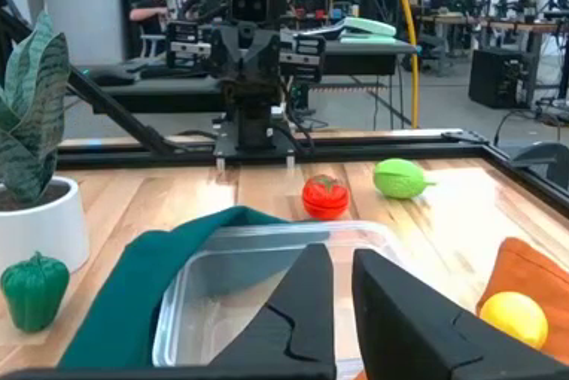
Question: In the camera's view, which way, left or right, should the yellow lemon be pushed to move it away from the gripper?
Answer: Right

Question: When the teal cloth @ <110, 344> is dragged toward the photo's centre, which side of it trails, right or left?
Answer: Left

